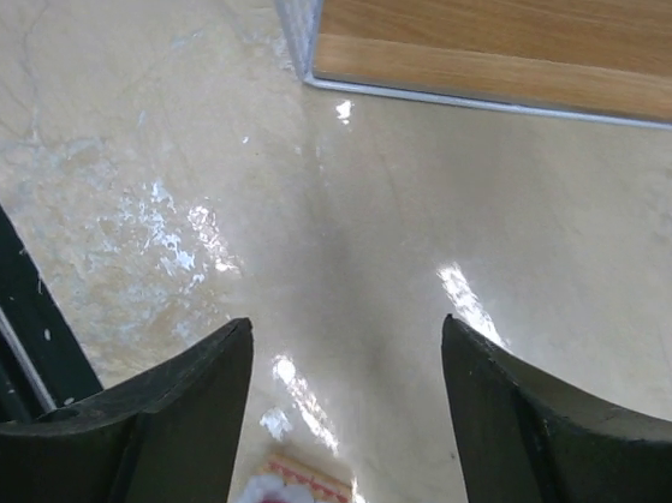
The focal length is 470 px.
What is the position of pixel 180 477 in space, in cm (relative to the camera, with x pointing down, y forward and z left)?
(4.2, 8.6, 2.9)

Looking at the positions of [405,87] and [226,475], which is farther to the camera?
[405,87]

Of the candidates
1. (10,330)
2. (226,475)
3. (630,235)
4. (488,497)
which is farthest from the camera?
(10,330)

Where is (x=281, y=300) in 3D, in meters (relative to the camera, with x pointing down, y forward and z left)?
(0.026, 0.246, 0.028)

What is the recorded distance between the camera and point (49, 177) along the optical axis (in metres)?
0.26

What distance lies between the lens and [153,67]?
0.856 ft

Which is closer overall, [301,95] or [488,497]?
[488,497]

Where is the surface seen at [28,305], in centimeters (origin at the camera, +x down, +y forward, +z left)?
(3.0, 25.9, 16.8)

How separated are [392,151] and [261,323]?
112mm

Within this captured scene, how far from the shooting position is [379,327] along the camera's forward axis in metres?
0.24

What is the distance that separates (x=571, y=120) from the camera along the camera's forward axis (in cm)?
24.0

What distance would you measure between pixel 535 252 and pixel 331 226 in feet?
0.34

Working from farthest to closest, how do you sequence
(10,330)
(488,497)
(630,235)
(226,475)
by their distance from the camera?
(10,330) → (630,235) → (226,475) → (488,497)

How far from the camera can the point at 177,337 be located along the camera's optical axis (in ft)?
0.82

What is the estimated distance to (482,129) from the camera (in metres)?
0.24

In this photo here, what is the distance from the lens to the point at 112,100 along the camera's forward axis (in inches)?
10.30

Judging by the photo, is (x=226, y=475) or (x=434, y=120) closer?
(x=226, y=475)

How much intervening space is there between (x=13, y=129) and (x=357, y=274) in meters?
0.21

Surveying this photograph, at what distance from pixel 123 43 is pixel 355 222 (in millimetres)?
161

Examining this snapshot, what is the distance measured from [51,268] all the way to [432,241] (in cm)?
20.5

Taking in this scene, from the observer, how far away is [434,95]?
9.55 inches

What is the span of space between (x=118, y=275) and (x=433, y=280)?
6.56 inches

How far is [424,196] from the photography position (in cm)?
24.4
